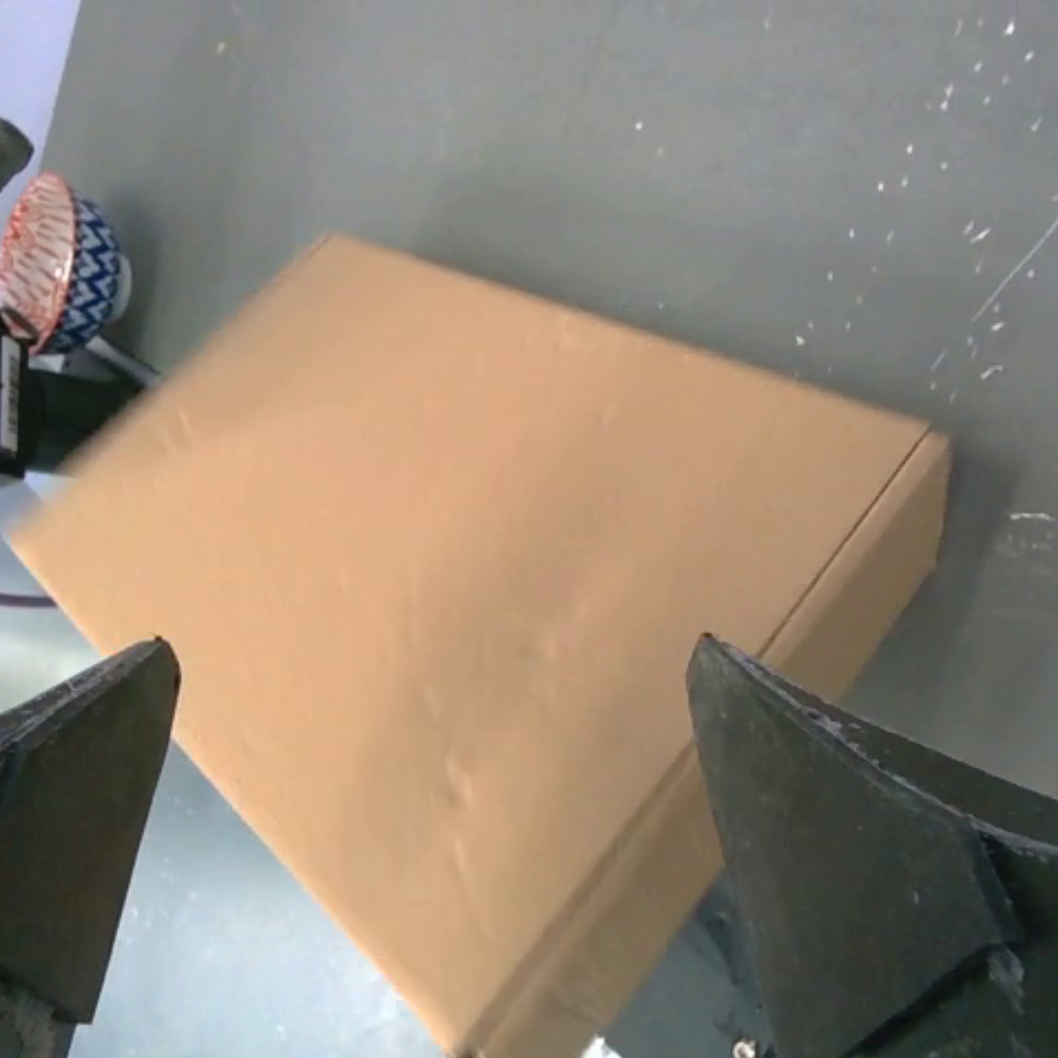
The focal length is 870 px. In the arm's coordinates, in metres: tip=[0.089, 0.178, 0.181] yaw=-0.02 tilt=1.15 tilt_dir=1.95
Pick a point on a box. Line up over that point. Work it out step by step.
Box: pixel (437, 519)
Spot straight below the gripper: (640, 655)
Offset right in the image ≈ -0.066 m
Offset up in the image ≈ 0.039 m
Image right, in the arm's axes = (cos(yaw), sin(yaw)) = (cos(-0.02), sin(-0.02)) = (1.000, -0.020)
Image up, in the arm's axes = (-sin(yaw), cos(yaw)) = (0.020, 1.000)
Move = offset right × image right + offset up × image up = -0.066 × (1.000, -0.020) + 0.039 × (0.020, 1.000) = (-0.065, 0.040) m
Target = tip + move = (0.089, 0.178) + (-0.065, 0.040) = (0.024, 0.218) m
Length of the move = √((-0.065)² + 0.040²) = 0.076 m
Already lined up (within 0.02 m)? 0.076 ≥ 0.02, so no
